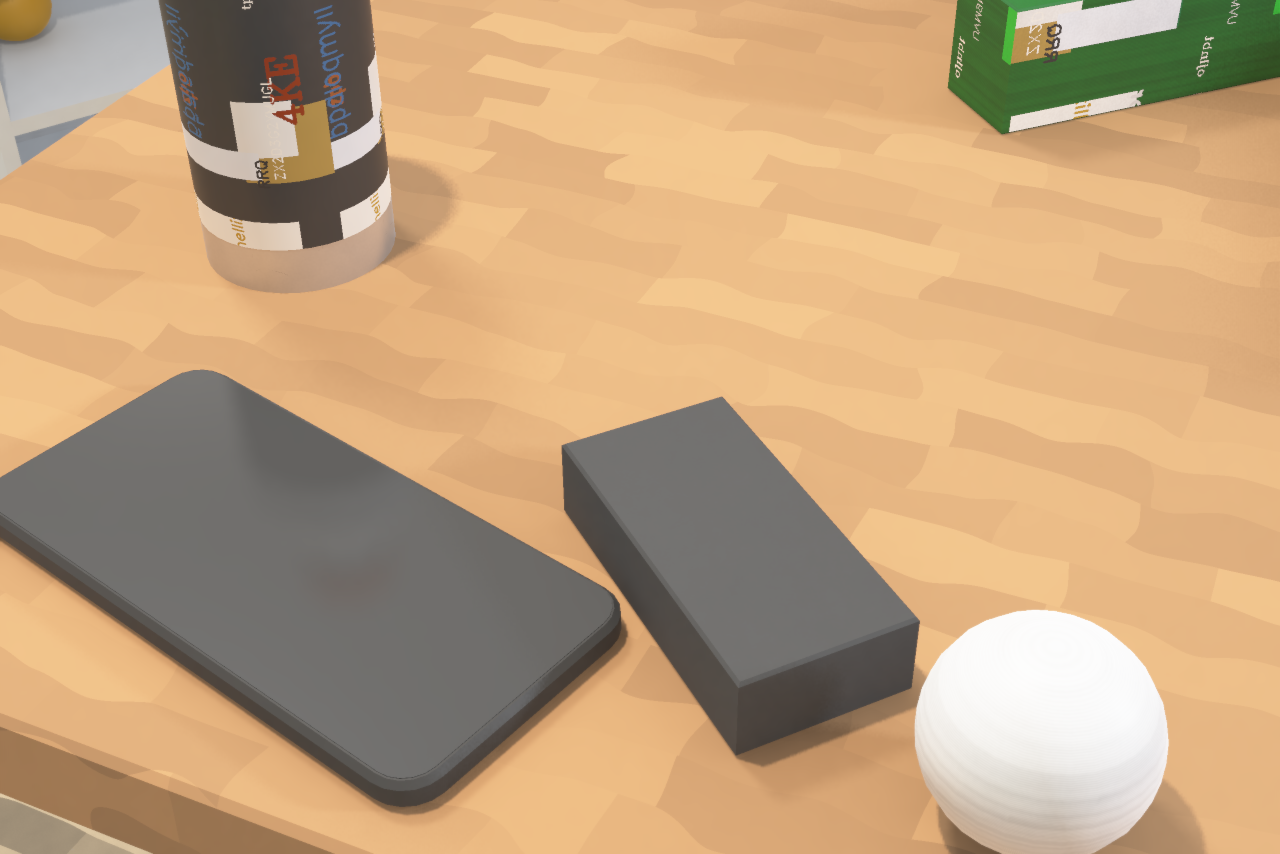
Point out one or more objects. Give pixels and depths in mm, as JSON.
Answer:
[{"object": "ball", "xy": [1041, 734], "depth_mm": 321}]

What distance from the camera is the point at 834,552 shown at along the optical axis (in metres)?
0.391

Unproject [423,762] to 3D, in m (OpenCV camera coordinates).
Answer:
(-0.045, 0.070, 0.361)

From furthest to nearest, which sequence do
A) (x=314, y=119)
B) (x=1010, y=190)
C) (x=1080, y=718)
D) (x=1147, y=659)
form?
(x=1010, y=190) → (x=314, y=119) → (x=1147, y=659) → (x=1080, y=718)

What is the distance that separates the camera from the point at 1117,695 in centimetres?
32.5

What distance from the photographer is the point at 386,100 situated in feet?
2.017

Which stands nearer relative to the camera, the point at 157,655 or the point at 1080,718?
the point at 1080,718

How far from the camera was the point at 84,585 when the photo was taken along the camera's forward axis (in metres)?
0.408

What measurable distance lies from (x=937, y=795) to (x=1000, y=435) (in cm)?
14.5

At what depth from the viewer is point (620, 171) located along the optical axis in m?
0.573

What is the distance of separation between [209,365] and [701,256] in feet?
0.495

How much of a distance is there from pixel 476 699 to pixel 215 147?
0.655ft

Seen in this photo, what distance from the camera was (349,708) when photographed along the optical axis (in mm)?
373

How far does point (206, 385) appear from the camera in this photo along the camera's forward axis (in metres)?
0.467

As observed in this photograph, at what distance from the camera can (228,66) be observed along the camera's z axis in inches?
18.60

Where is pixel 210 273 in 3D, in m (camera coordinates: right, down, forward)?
(-0.130, -0.047, 0.526)

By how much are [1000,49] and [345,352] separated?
0.804 feet
